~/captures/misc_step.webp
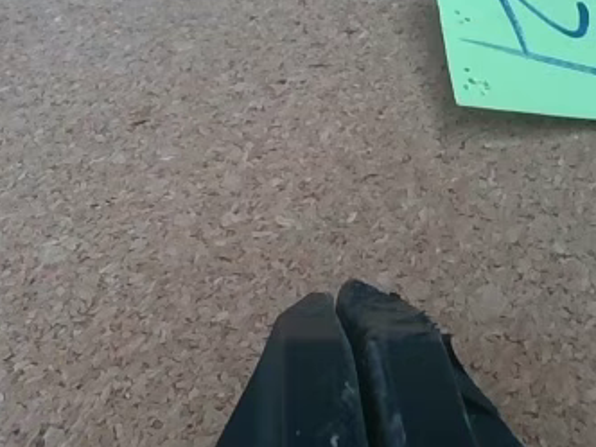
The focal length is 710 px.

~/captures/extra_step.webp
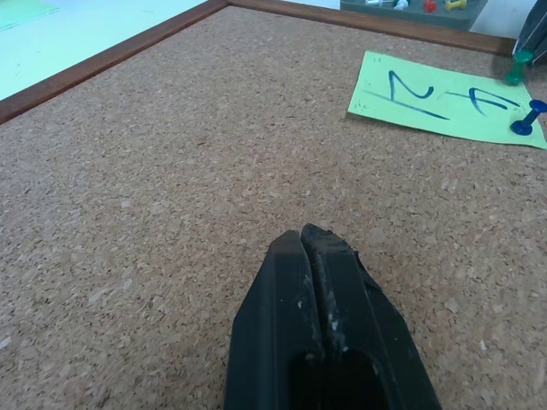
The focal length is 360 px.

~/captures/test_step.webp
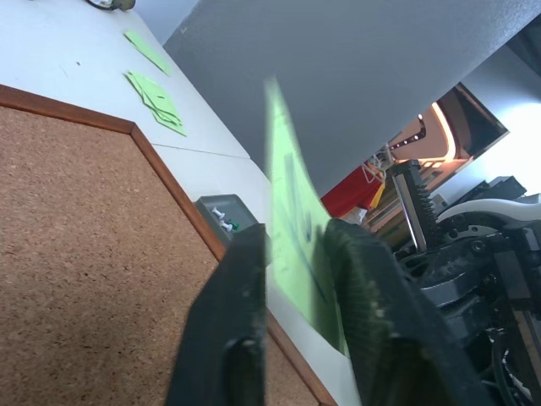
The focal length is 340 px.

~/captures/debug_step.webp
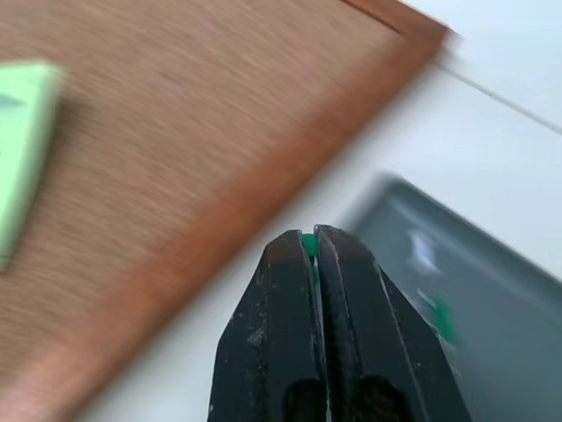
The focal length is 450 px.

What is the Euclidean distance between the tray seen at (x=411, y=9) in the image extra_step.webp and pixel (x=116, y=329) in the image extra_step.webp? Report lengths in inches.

10.8

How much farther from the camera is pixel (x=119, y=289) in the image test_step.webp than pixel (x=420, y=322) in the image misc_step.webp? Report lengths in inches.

3.1

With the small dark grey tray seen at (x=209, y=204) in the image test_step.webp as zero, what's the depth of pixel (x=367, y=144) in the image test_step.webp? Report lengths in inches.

18.0

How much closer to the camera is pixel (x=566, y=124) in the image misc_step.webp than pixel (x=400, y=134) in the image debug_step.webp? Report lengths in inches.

2.0

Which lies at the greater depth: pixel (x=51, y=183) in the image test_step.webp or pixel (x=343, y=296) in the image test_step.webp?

pixel (x=51, y=183) in the image test_step.webp

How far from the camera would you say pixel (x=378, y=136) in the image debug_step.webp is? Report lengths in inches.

7.3

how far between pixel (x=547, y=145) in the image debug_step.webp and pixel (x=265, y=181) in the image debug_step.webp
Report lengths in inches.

5.1

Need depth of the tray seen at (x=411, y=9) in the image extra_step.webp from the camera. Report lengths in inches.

10.0

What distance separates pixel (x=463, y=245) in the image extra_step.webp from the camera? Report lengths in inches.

4.2

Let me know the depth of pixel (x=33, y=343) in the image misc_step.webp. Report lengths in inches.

4.3

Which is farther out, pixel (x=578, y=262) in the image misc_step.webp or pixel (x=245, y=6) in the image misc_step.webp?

pixel (x=245, y=6) in the image misc_step.webp

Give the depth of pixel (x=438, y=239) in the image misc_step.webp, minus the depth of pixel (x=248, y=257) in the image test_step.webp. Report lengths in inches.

1.7

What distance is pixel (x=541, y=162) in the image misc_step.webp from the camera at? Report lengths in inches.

5.2

